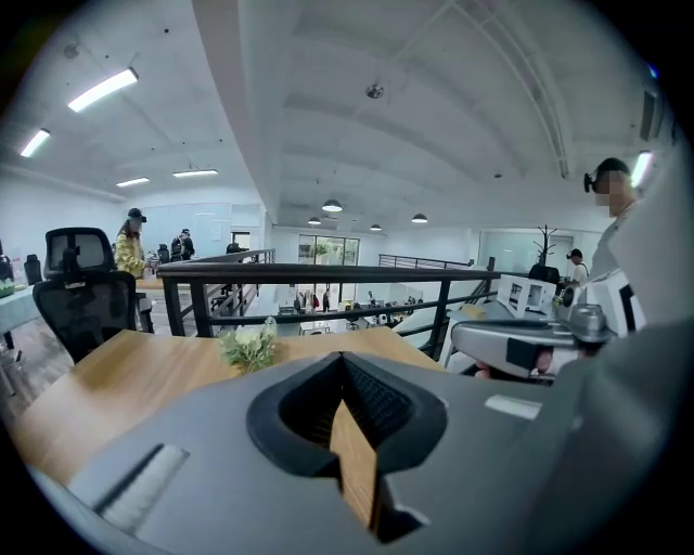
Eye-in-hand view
Q: Looking at this photo, what's the depth of the spot at (352,149) (metres)? Return JSON.
A: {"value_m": 3.48}
Q: the depth at the spot at (363,260) (metres)? Return JSON.
A: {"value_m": 7.53}
Q: Need depth of the spot at (428,132) from the camera. Answer in metres. Return JSON.
A: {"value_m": 2.59}
